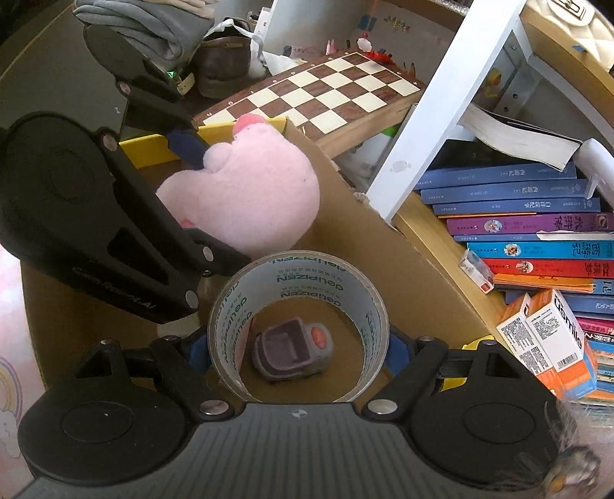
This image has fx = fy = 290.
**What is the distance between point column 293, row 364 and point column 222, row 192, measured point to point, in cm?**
11.8 cm

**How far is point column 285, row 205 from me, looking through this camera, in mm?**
148 mm

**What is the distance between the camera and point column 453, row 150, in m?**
0.311 m

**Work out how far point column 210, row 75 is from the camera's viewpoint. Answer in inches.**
12.6 in

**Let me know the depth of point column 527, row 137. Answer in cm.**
19.2 cm

